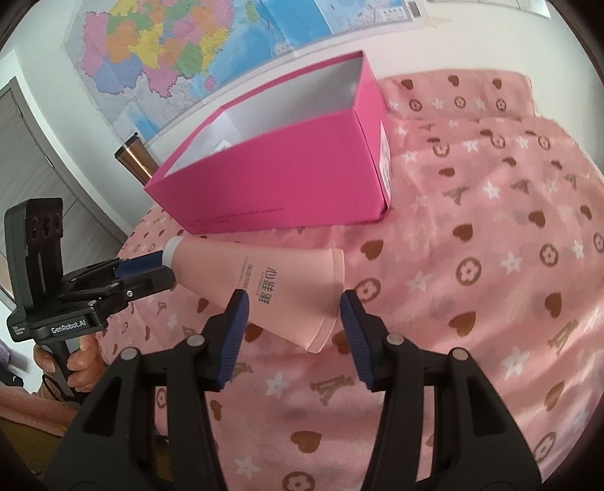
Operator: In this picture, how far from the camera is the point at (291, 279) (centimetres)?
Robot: ~12.9 cm
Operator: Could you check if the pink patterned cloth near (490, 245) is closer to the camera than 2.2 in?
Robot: Nope
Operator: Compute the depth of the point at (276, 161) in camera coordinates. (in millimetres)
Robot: ~173 mm
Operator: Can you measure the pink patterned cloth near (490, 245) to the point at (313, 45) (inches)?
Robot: ~14.8 in
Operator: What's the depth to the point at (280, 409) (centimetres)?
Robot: ~12.2 cm
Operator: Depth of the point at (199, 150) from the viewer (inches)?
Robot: ~14.0 in
